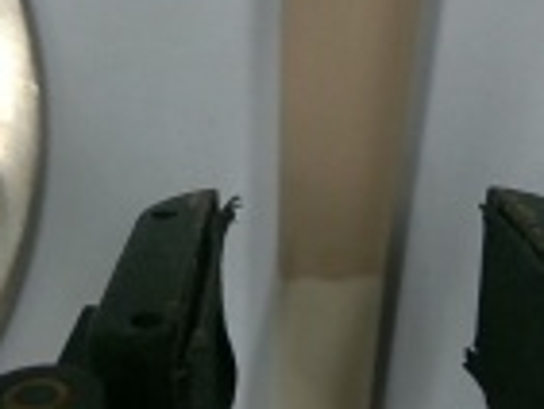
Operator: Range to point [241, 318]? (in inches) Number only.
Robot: 5
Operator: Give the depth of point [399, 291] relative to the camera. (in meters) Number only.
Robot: 0.12
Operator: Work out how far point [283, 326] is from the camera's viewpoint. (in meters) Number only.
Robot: 0.11
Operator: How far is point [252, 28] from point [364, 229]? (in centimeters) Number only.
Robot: 4
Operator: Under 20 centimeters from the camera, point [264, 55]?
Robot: yep
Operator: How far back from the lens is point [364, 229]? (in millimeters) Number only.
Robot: 113
